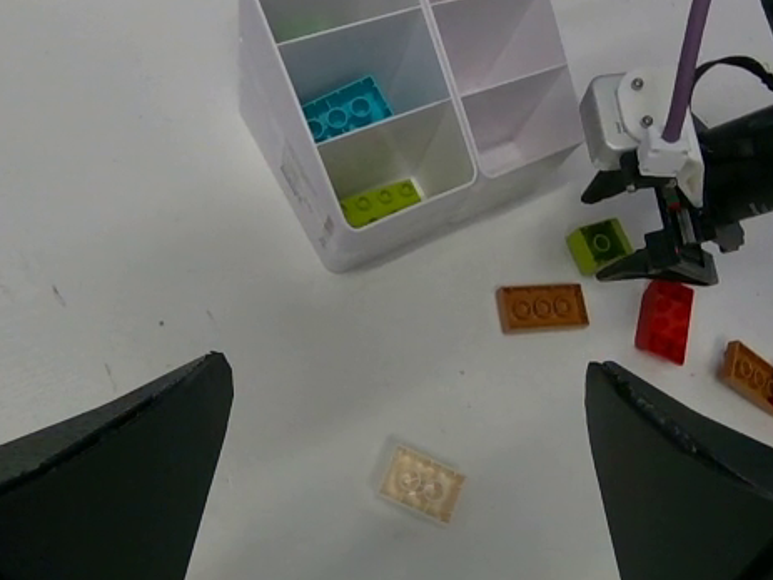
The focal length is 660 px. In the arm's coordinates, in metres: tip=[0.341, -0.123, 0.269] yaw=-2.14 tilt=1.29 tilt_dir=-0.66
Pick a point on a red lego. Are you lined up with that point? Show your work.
Red lego: at (661, 335)
Spot straight below the gripper: (294, 488)
Gap right in the picture: about 0.250 m
Gap up in the picture: about 0.115 m
Picture right, in the arm's axes = (cos(yaw), sin(yaw)) = (cos(-2.14), sin(-2.14)) = (-0.539, -0.842)
Picture up, in the arm's axes = (-sin(yaw), cos(yaw)) = (0.842, -0.539)
Move = gap right * picture right + gap up * picture up = 0.250 * (-0.539, -0.842) + 0.115 * (0.842, -0.539) = (-0.038, -0.272) m
New position = tip + move = (0.341, -0.123) + (-0.038, -0.272) = (0.303, -0.395) m
Distance to move = sqrt((-0.038)^2 + (-0.272)^2) = 0.275 m
Lined up (within 0.02 m)? 0.275 >= 0.02, so no
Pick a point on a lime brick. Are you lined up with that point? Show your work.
Lime brick: at (598, 243)
Spot straight below the gripper: (294, 488)
Gap right in the picture: about 0.208 m
Gap up in the picture: about 0.184 m
Picture right, in the arm's axes = (cos(yaw), sin(yaw)) = (cos(-2.14), sin(-2.14)) = (-0.539, -0.842)
Picture up, in the arm's axes = (-sin(yaw), cos(yaw)) = (0.842, -0.539)
Move = gap right * picture right + gap up * picture up = 0.208 * (-0.539, -0.842) + 0.184 * (0.842, -0.539) = (0.043, -0.274) m
New position = tip + move = (0.341, -0.123) + (0.043, -0.274) = (0.384, -0.397) m
Distance to move = sqrt(0.043^2 + (-0.274)^2) = 0.277 m
Lined up (within 0.02 m)? 0.277 >= 0.02, so no
